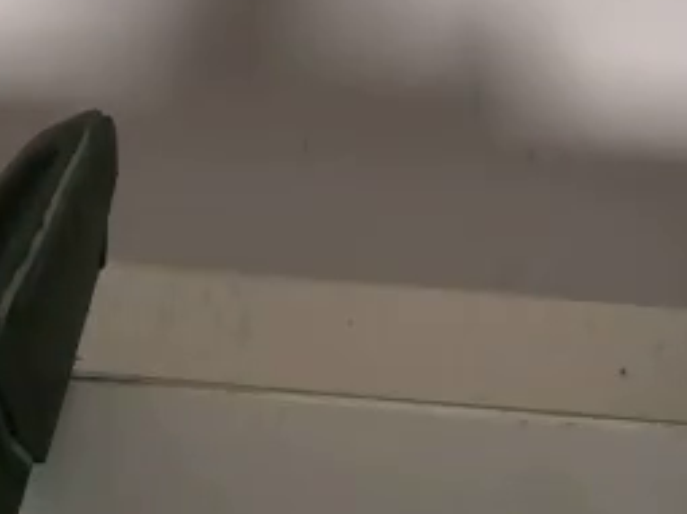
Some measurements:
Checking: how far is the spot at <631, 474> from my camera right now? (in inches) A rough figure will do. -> It's roughly 4 inches from the lens.
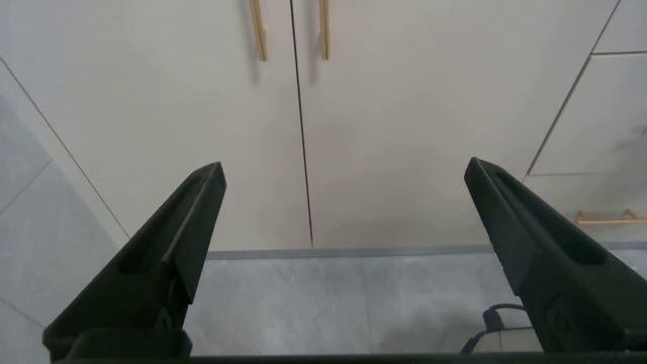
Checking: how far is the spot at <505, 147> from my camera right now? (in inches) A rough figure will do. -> It's roughly 20 inches from the lens.
